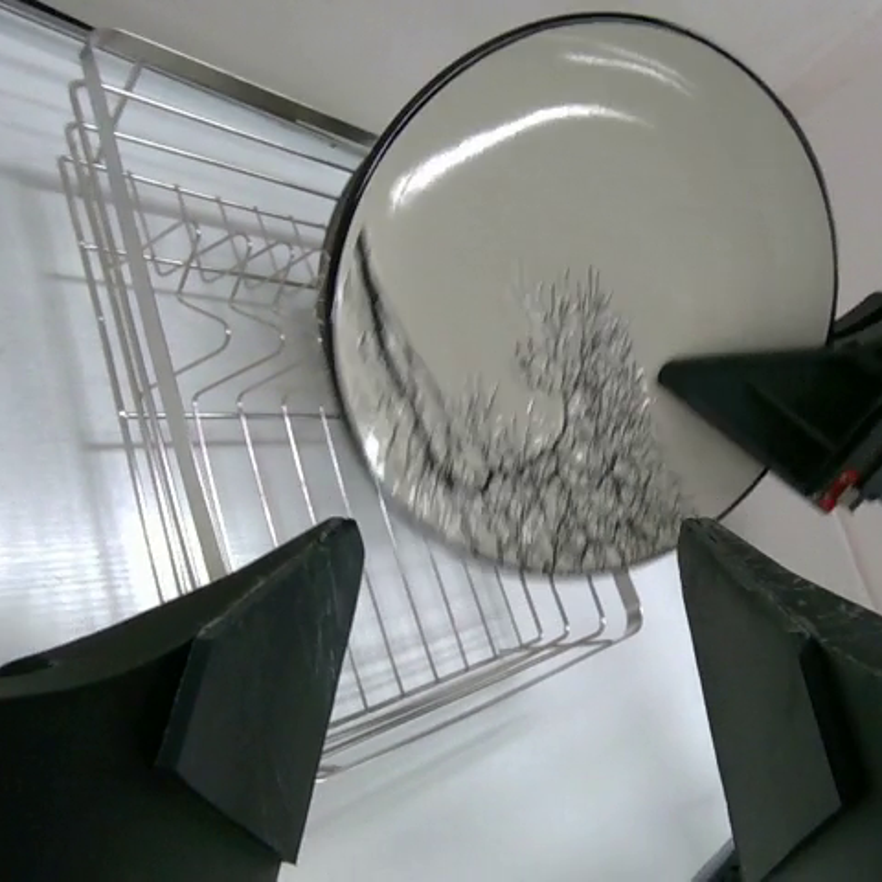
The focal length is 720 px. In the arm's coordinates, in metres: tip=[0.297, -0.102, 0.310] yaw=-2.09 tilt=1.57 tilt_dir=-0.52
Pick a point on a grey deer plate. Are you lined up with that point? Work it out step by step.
Grey deer plate: pixel (596, 206)
Where the gripper would land if it went straight down: (41, 789)
Error right in the picture ≈ 0.038 m
Error up in the picture ≈ 0.165 m
Picture right, in the arm's axes = (cos(yaw), sin(yaw)) = (cos(-2.09), sin(-2.09)) = (-0.496, -0.868)
Picture up, in the arm's axes = (-sin(yaw), cos(yaw)) = (0.868, -0.496)
Move = error right × picture right + error up × picture up = 0.038 × (-0.496, -0.868) + 0.165 × (0.868, -0.496) = (0.124, -0.115) m
Goal = tip + move = (0.297, -0.102) + (0.124, -0.115) = (0.421, -0.217) m
Length of the move = √(0.124² + (-0.115)²) = 0.169 m
Lined up (within 0.02 m)? 0.169 ≥ 0.02, so no
